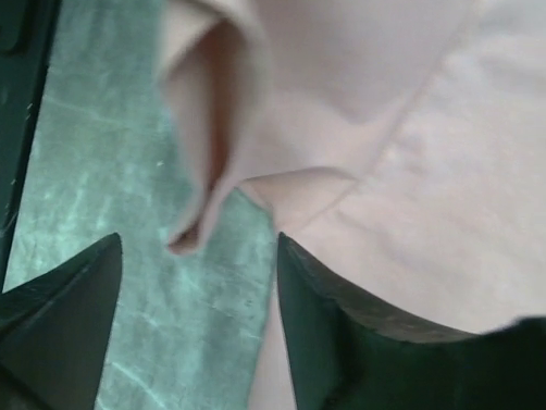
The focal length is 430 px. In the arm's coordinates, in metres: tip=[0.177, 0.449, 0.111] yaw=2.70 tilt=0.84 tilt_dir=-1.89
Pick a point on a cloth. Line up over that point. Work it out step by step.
Cloth: pixel (407, 145)
Spot straight below the gripper: (228, 218)
Gap right in the picture ≈ 0.095 m
Gap up in the picture ≈ 0.039 m
Picture right, in the arm's axes = (cos(yaw), sin(yaw)) = (cos(2.70), sin(2.70)) = (-0.904, 0.427)
Picture up, in the arm's axes = (-sin(yaw), cos(yaw)) = (-0.427, -0.904)
Move = gap right × picture right + gap up × picture up = 0.095 × (-0.904, 0.427) + 0.039 × (-0.427, -0.904) = (-0.103, 0.005) m
New position = tip + move = (0.177, 0.449) + (-0.103, 0.005) = (0.074, 0.454) m
Length of the move = √((-0.103)² + 0.005²) = 0.103 m
Already lined up (within 0.02 m)? 0.103 ≥ 0.02, so no
